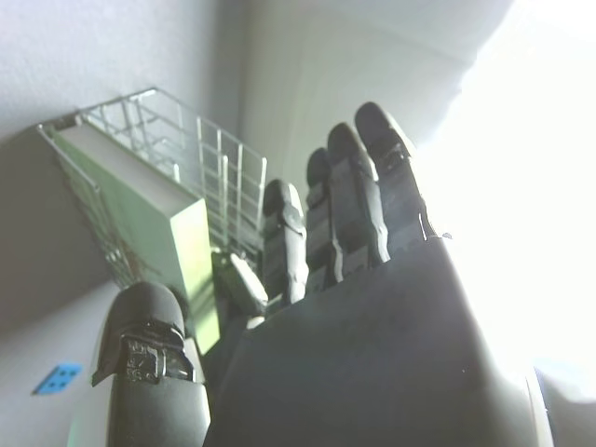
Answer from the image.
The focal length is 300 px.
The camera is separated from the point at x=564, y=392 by 61.4 cm.
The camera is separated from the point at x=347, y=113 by 39.5 cm.
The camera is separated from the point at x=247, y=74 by 40.9 cm.
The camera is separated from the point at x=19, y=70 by 20.3 cm.
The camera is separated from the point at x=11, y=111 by 21.2 cm.
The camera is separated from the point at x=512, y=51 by 29.0 cm.
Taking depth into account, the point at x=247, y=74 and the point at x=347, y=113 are 14.7 cm apart.
